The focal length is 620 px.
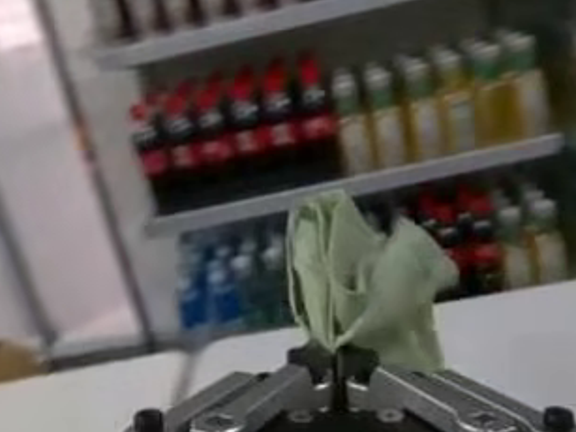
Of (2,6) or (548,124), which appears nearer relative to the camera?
(548,124)

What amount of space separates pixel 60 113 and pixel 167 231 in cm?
73.7

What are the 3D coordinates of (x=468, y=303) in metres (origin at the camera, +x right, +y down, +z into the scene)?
(0.171, 0.083, 0.588)

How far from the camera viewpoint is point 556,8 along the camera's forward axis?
1.135 metres

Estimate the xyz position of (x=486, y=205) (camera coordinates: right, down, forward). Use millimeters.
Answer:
(416, -22, 1289)

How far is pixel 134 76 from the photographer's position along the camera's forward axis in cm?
156.7

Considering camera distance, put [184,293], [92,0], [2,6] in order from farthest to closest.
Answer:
[2,6] > [184,293] > [92,0]

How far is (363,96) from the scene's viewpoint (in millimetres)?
1266

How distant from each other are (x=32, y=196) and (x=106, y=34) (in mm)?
861

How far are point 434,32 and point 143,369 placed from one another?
112.0 centimetres

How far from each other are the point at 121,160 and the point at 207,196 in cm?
30.0

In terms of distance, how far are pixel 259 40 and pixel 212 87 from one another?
0.189 metres

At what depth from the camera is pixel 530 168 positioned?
1428mm

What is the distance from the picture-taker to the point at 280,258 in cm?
132.3

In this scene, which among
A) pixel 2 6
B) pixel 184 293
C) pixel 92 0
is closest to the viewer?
pixel 92 0

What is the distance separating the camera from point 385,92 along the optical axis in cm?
123.0

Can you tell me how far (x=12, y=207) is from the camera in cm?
193.4

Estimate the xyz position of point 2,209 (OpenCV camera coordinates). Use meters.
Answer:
(-0.890, -0.021, 1.935)

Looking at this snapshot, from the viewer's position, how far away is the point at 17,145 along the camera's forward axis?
187.0 centimetres

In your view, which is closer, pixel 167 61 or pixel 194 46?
pixel 194 46

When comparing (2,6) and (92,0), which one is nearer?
(92,0)

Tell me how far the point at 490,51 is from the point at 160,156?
69.9cm

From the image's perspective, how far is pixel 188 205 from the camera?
4.289 ft
